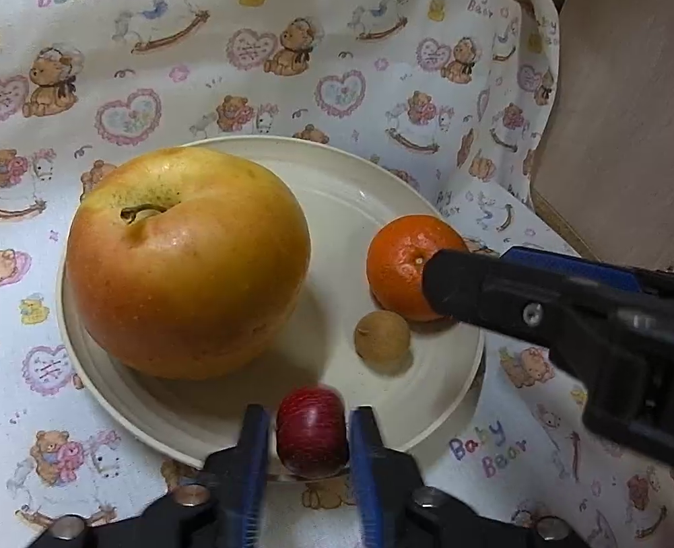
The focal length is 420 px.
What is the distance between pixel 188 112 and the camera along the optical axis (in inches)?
8.15

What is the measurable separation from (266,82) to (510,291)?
0.627 ft

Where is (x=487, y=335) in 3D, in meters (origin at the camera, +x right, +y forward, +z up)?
(0.087, 0.225, -0.034)

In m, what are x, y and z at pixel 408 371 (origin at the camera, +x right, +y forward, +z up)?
(0.033, 0.181, -0.043)

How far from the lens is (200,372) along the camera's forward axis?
0.127m

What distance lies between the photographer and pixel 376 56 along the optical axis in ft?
0.802

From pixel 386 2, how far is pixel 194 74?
0.124 meters

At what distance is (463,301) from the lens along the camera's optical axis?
105 mm

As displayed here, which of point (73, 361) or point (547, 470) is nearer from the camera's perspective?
point (73, 361)

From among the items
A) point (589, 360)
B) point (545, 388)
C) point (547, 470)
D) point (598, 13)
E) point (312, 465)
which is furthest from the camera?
point (598, 13)

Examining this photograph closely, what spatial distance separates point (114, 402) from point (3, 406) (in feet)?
0.219

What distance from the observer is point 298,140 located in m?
0.242

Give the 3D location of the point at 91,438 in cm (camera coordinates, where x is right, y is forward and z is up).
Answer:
(-9.6, 13.2, -6.3)

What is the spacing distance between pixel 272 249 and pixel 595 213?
31.4 centimetres

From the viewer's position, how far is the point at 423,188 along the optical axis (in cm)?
29.9

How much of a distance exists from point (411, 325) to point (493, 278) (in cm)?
10.4

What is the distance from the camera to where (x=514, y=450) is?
0.170m

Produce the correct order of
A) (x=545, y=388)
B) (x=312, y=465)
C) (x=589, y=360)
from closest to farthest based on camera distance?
(x=589, y=360) < (x=312, y=465) < (x=545, y=388)

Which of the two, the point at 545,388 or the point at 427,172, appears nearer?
the point at 545,388

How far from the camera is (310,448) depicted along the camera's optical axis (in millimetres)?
105

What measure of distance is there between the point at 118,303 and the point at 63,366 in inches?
3.16

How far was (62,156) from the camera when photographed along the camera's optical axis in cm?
17.7

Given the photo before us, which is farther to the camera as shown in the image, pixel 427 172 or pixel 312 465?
pixel 427 172
